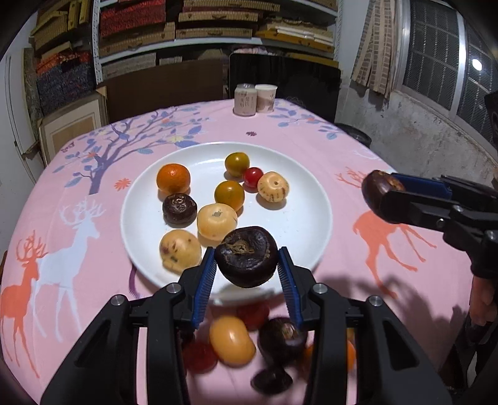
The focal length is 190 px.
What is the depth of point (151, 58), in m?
0.891
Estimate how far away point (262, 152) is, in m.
0.310
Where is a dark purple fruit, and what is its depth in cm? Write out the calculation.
Position in the image: (246, 256)
Opposite edges: (219, 268), (276, 245)
Apparent size = sqrt((276 - 219)**2 + (268 - 245)**2) = 61 px
Real size ~ 3.8 cm
Distance from the camera = focal length * real size / apparent size = 190 * 3.8 / 61 = 11.8 cm
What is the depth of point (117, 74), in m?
0.853
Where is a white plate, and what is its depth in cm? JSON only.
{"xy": [305, 215], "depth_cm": 24.0}
